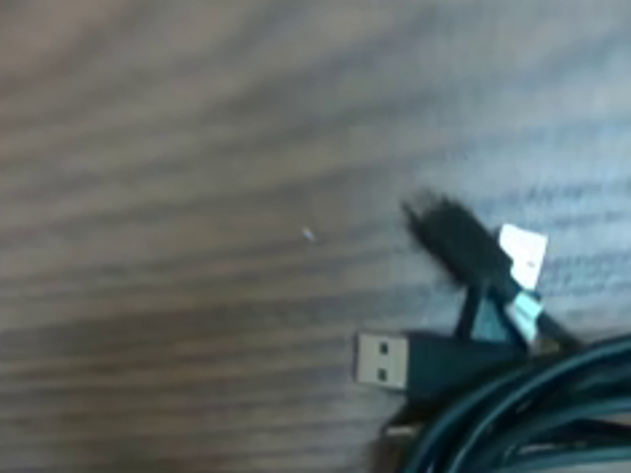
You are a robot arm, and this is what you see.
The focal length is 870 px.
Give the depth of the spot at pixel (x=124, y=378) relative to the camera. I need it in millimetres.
207 millimetres
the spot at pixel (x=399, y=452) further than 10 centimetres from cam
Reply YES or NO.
YES
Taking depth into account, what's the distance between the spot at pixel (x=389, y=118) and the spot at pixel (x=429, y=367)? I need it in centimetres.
5.8 centimetres
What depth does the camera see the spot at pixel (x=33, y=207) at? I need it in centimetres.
21.1 centimetres
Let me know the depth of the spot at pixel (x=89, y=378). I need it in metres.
0.208 metres
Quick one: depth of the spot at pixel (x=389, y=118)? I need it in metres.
0.204 metres
